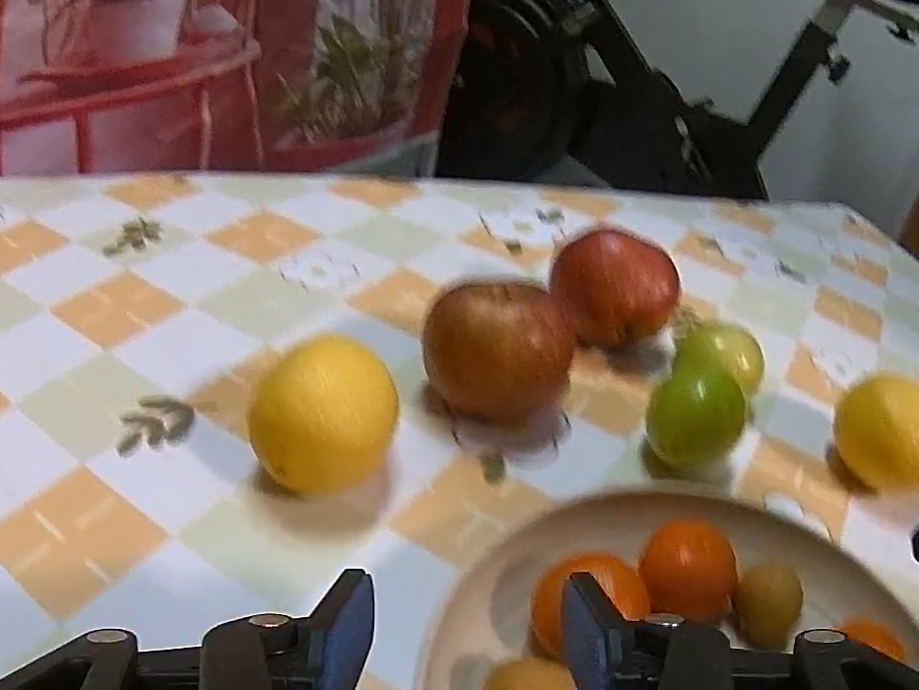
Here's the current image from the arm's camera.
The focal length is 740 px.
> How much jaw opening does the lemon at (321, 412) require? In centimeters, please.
5.9 cm
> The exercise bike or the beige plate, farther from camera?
The exercise bike
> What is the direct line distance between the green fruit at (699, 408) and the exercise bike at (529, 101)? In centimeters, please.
123.6 cm
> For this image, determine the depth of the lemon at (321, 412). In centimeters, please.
25.1 cm
